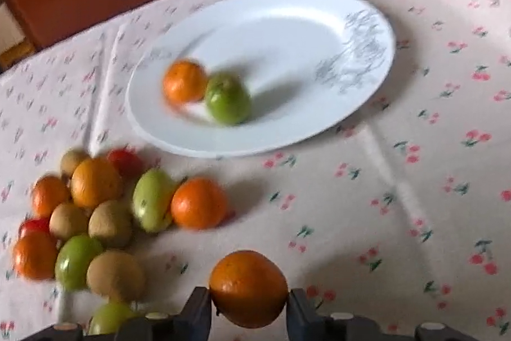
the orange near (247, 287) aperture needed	0.027 metres
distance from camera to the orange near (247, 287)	0.134 metres
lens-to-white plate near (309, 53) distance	0.297 metres
